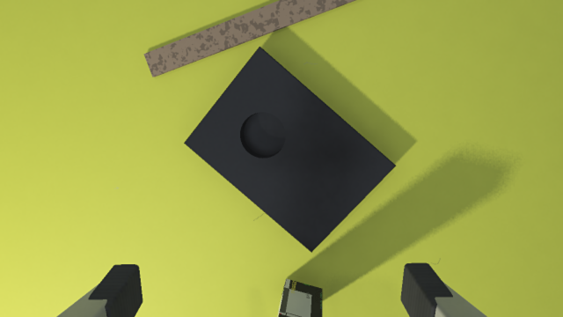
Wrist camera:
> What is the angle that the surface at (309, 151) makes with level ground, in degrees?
0°
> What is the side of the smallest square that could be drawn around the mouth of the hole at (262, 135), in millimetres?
29 mm
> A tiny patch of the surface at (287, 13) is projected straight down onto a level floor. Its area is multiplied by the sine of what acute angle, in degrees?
90°
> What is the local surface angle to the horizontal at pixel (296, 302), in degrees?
90°
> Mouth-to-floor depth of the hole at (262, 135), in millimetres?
11 mm
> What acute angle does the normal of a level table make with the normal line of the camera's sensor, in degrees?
12°
